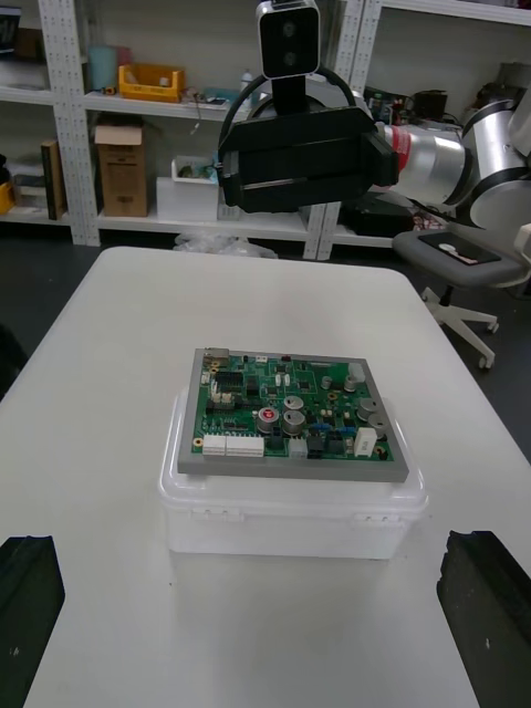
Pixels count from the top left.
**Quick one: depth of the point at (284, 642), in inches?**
The camera is 15.3 in from the point at (284, 642).

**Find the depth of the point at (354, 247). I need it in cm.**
I'd estimate 282.9 cm.

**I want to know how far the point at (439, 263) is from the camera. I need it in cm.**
Close to 186.0 cm.

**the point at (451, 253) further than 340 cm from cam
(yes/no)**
No.

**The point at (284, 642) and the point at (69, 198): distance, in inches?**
approx 99.1 in

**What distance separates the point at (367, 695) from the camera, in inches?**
Roughly 14.3 in.

